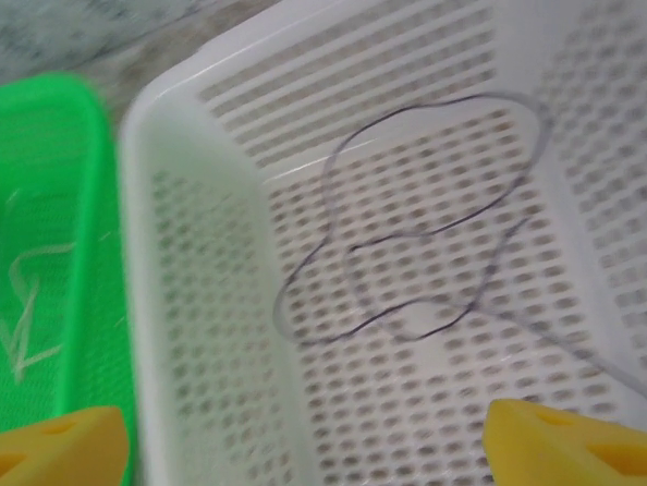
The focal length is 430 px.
> To line up with the green basket near (40, 337), should the gripper sidestep left or right?
left
> In this photo, with respect to the white basket near (266, 427), does the green basket near (40, 337) appear left or right?
left
> Answer up or down. In the frame, which way is the green basket near (40, 337) from the white basket near (266, 427)?
up
> So to get the green basket near (40, 337) to the white basket near (266, 427), are we moving it closer to the camera or farther from the camera?
closer
